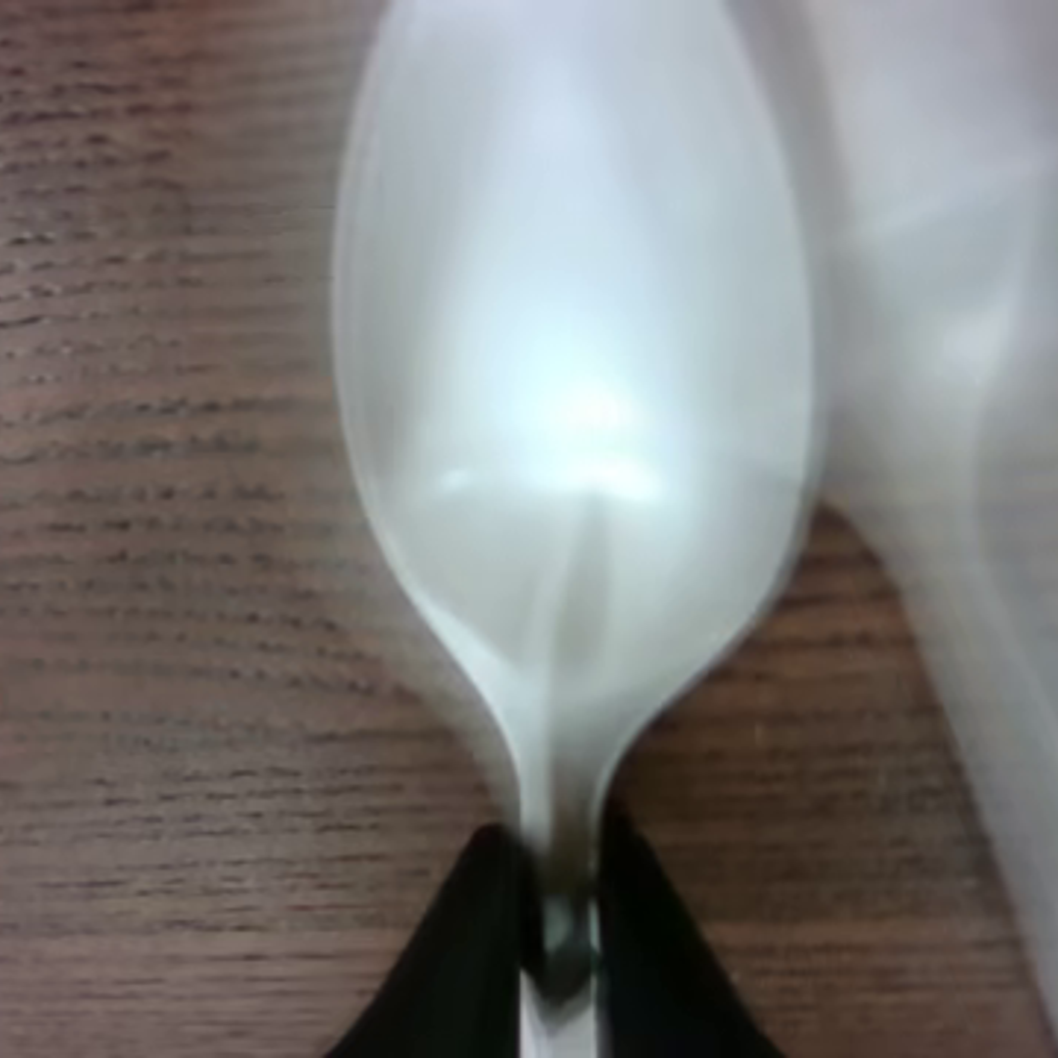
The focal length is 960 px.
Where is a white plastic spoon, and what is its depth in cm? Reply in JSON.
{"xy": [577, 357], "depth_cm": 8.2}
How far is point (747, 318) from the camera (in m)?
0.080
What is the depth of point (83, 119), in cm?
8.1
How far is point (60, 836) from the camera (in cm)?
10.3
